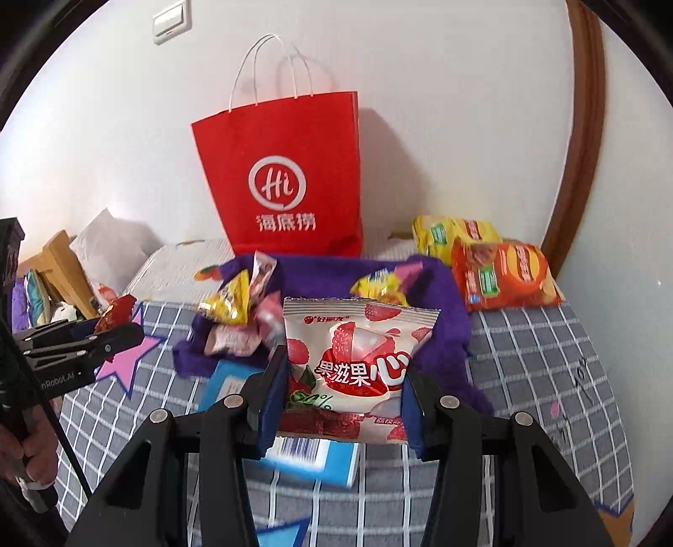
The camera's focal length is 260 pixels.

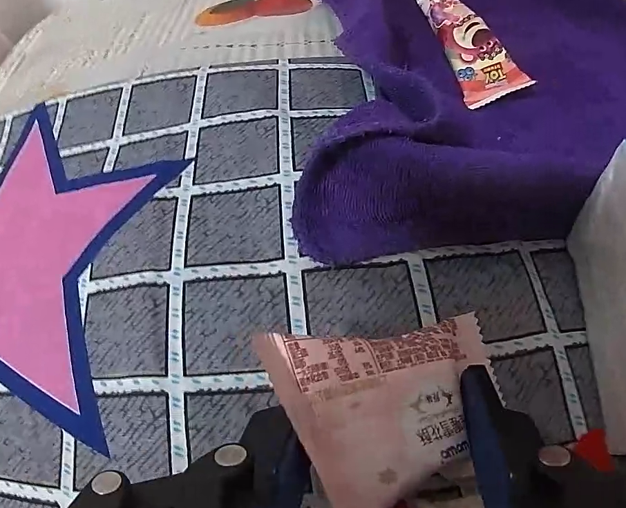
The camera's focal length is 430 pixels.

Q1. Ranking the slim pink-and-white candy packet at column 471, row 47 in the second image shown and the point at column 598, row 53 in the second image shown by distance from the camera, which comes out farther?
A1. The point at column 598, row 53 in the second image shown.

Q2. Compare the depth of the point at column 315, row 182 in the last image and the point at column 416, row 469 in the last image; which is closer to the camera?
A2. The point at column 416, row 469 in the last image.

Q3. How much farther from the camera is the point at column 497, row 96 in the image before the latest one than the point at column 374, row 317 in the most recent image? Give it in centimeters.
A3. 16.8cm.

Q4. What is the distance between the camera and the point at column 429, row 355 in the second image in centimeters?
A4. 10.7cm.

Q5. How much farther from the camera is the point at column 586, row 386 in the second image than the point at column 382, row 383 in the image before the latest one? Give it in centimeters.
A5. 2.2cm.

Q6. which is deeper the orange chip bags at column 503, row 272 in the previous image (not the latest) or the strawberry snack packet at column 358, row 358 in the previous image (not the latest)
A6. The orange chip bags.

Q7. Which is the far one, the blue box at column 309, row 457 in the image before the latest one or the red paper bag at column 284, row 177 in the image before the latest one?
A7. The red paper bag.

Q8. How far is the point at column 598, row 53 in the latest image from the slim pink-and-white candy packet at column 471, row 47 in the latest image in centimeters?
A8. 12.0cm.

